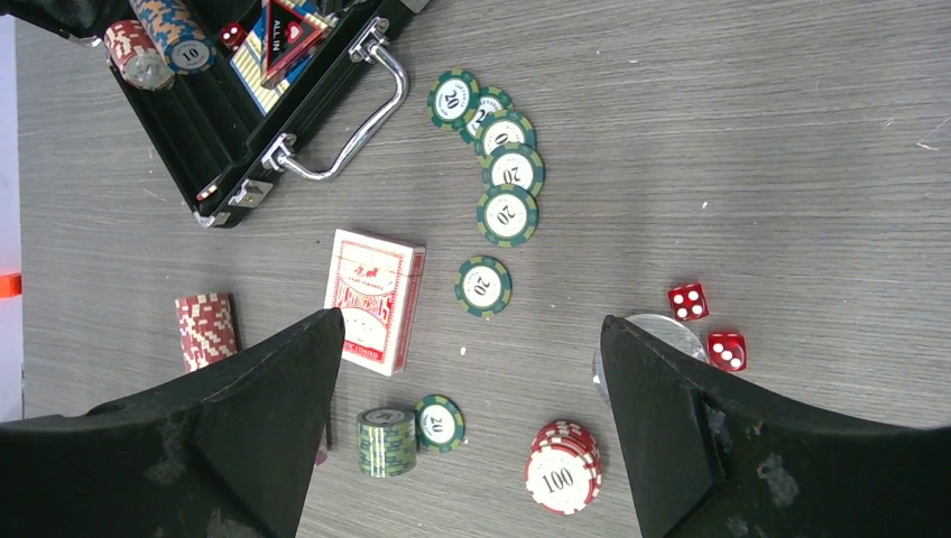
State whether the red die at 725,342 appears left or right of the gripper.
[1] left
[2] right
2
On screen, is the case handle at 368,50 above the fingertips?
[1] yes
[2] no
1
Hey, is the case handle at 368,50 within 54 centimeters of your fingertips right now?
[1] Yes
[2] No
1
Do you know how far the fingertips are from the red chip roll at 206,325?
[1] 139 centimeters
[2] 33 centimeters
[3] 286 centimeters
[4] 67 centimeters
2
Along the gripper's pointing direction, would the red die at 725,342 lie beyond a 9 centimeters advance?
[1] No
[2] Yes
1
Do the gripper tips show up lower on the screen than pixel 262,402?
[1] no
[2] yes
1
